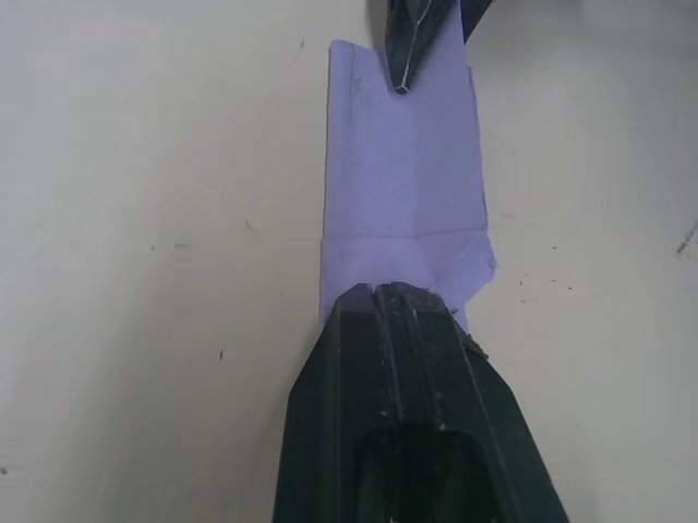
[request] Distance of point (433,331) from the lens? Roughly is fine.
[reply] About 7 centimeters.
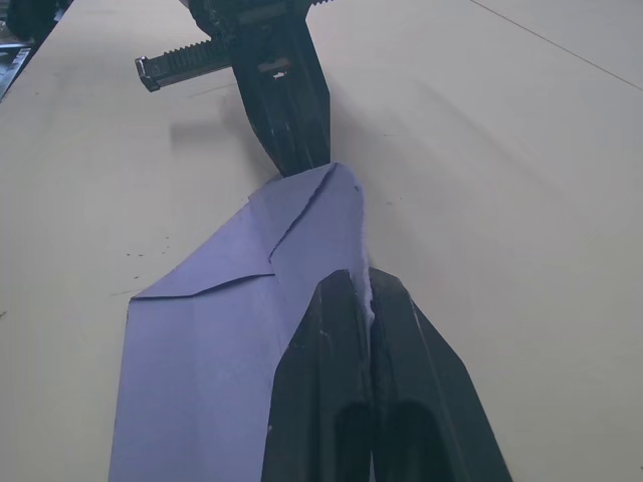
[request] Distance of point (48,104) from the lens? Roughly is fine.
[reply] About 23 centimeters.
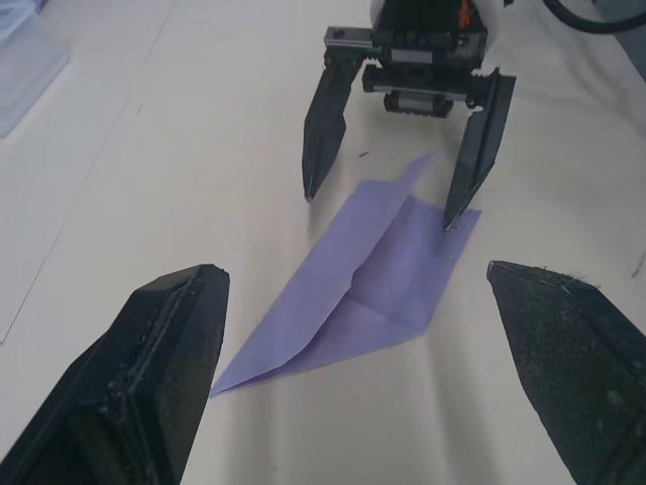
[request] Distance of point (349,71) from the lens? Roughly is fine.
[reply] About 21 centimeters.
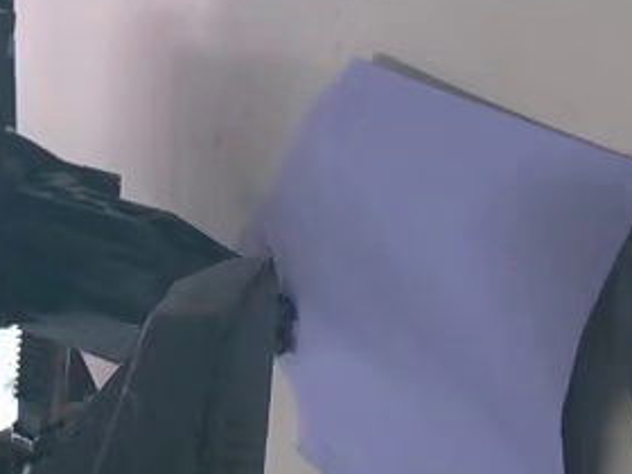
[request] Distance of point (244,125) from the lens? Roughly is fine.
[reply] About 22 centimeters.
